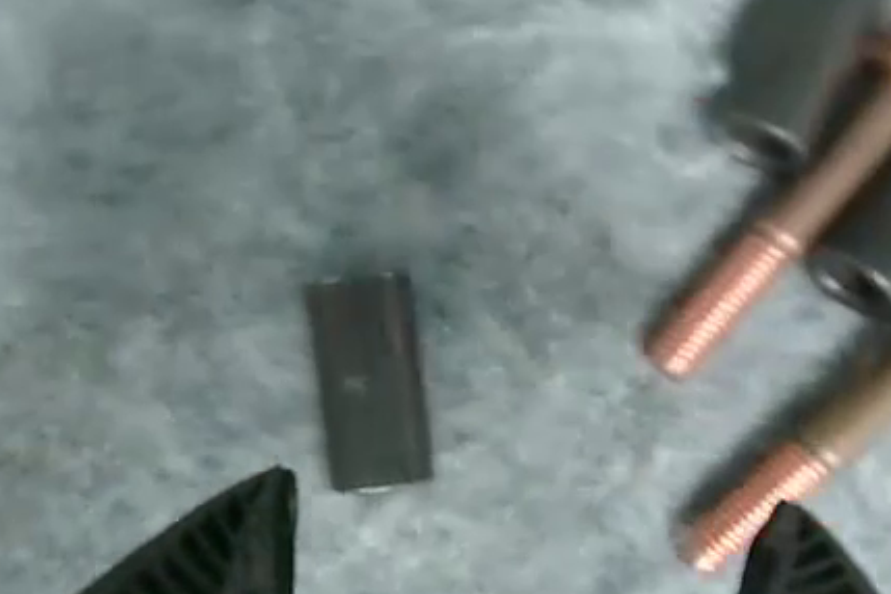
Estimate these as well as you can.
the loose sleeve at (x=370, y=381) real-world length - 1.3 inches
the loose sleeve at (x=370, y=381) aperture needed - 0.6 inches
